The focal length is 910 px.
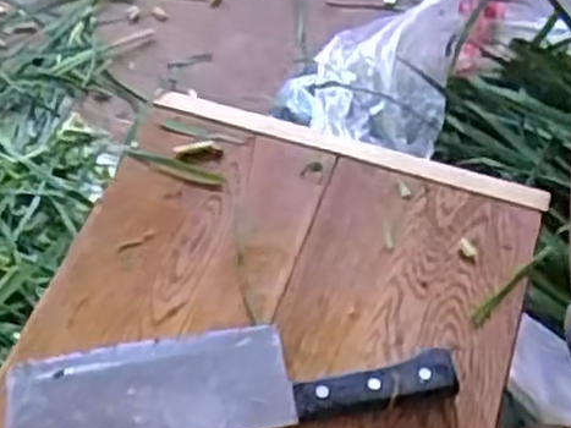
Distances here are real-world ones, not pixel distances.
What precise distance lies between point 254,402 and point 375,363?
8.1cm

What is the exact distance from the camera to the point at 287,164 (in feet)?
2.22

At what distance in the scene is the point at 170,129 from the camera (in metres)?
0.69

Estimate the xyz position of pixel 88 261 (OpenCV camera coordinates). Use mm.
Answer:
(-134, 32, 618)

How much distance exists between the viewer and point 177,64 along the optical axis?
43.85 inches

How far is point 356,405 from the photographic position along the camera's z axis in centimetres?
54.8

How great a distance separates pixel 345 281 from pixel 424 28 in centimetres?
40.5

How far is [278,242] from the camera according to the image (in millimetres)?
630

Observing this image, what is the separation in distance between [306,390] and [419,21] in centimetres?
47.7

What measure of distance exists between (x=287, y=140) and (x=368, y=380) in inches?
8.26

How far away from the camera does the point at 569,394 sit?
28.40 inches

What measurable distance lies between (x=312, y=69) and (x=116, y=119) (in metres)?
0.25

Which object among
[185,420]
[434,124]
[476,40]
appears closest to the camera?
[185,420]

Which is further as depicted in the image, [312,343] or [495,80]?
[495,80]

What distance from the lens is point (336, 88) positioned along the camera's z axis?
86.2 cm

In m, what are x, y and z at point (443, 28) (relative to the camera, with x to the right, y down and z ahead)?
(0.166, -0.194, 0.952)

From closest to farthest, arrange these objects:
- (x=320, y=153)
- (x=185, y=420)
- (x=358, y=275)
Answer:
(x=185, y=420)
(x=358, y=275)
(x=320, y=153)

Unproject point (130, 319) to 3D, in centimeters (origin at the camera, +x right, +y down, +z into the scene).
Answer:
(-10.2, 6.9, 60.1)

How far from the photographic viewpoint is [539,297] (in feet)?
2.50

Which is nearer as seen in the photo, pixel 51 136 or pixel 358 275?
pixel 358 275

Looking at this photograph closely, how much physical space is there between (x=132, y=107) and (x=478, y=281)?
1.793 feet

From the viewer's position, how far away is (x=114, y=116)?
3.339 ft
